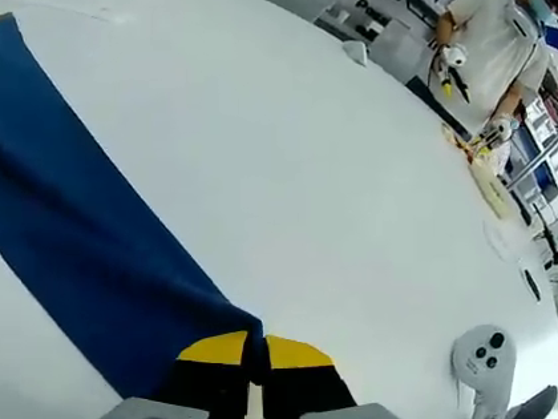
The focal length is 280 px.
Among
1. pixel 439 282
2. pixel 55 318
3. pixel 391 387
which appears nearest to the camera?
pixel 55 318

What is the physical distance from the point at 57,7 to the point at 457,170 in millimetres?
781

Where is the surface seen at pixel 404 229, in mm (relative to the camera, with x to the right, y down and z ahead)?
(124, 19, 256)

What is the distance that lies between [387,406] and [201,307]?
0.135m

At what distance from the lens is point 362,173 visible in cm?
27.2

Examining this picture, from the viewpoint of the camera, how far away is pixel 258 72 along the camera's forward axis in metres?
0.298

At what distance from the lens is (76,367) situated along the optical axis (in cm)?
7.8

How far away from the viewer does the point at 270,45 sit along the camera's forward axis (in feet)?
1.262

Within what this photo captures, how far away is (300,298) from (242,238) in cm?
4.8

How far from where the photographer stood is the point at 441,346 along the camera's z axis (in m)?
0.193

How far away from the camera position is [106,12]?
0.242 meters

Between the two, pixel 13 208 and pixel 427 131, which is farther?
pixel 427 131

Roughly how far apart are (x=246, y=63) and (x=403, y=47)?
1740mm

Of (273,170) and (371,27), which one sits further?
(371,27)

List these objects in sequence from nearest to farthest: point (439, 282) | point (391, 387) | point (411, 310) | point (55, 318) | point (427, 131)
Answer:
point (55, 318) < point (391, 387) < point (411, 310) < point (439, 282) < point (427, 131)

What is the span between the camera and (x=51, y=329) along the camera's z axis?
8.0 centimetres

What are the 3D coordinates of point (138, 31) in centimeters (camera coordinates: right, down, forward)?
(-15.4, -20.5, 24.3)

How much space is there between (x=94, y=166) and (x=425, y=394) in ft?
0.889

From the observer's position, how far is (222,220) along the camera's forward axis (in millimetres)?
159

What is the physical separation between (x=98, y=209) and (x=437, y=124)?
87.5 cm

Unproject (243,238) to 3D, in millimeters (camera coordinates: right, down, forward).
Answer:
(-20, 17, 159)

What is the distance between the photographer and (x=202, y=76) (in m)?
0.238

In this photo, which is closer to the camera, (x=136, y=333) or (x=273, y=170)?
(x=136, y=333)
